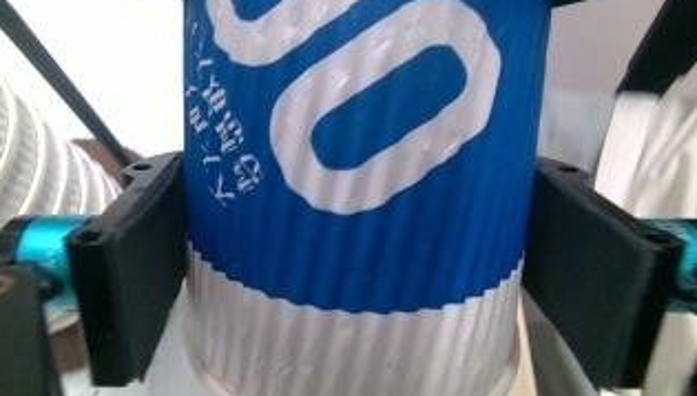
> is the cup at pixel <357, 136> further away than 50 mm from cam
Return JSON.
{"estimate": true}
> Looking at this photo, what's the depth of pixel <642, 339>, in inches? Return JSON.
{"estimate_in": 2.9}
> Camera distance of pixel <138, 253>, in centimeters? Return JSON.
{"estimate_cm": 7.3}
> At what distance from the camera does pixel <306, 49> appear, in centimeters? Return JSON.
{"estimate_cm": 6.2}
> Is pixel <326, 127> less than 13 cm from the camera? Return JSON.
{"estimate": true}
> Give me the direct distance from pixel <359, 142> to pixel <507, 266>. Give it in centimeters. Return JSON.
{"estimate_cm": 3.5}
